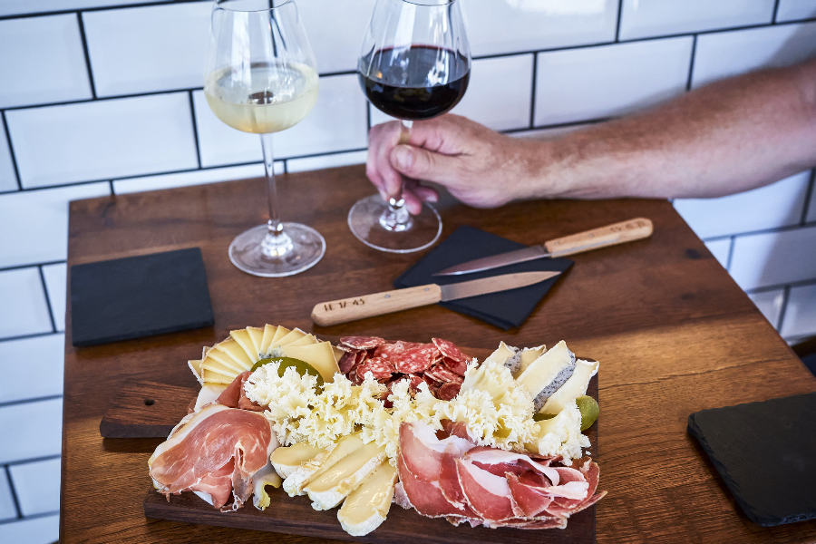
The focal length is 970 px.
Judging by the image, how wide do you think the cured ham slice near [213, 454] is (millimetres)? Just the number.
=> 80
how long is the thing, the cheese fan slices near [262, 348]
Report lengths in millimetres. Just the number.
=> 105
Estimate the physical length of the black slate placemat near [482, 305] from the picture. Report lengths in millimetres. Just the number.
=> 112
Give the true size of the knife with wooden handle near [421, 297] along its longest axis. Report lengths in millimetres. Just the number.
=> 202
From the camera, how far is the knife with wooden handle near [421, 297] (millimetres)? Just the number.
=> 785
